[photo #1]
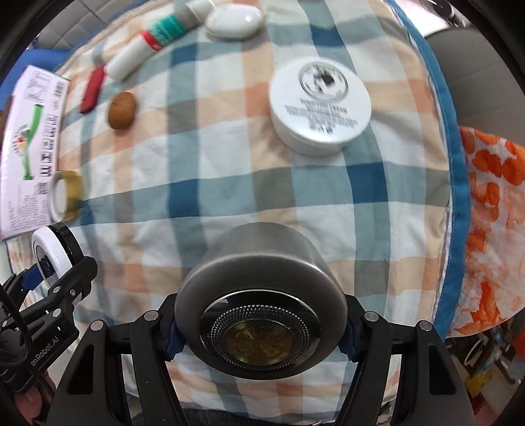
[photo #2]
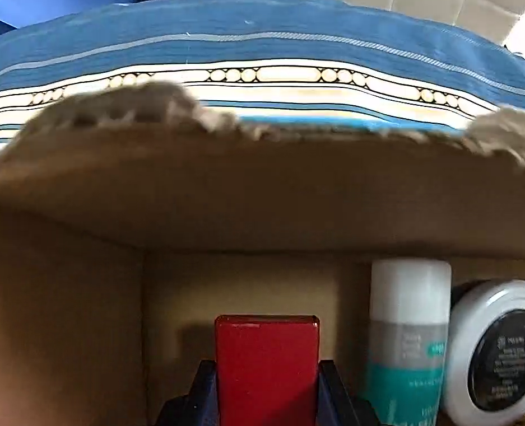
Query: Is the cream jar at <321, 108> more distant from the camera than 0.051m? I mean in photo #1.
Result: Yes.
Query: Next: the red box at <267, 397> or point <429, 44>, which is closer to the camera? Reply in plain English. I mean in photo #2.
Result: Looks like the red box at <267, 397>.
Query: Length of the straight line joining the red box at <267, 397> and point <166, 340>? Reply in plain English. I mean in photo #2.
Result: 0.058m or so.
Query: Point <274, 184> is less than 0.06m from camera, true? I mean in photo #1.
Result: No.
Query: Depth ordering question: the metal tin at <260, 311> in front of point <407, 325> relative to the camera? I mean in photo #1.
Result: Yes.
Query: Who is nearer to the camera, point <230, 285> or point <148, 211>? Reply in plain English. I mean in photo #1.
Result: Point <230, 285> is the nearer one.
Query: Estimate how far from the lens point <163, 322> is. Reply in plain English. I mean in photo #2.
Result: Looks like 0.136m.
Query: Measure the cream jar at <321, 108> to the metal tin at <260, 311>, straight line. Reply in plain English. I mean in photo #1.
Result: They're about 0.097m apart.
